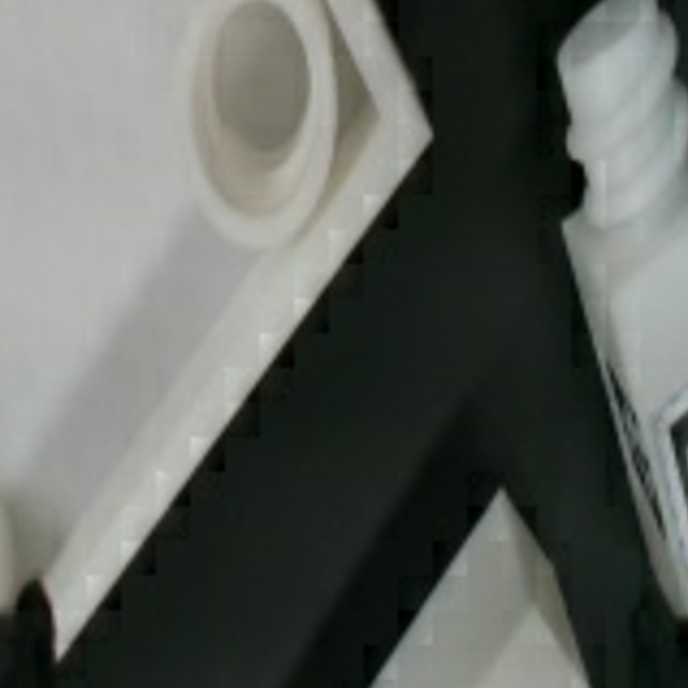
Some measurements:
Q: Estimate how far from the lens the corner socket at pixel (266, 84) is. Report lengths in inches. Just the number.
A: 6.3
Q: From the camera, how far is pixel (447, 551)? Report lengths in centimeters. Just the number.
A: 19.4
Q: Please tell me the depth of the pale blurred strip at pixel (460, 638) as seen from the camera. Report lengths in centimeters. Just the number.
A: 17.8
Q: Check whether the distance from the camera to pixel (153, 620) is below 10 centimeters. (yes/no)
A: No.
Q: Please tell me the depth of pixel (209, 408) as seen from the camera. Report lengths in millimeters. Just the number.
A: 149
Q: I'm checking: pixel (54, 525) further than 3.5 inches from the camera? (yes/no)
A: Yes.
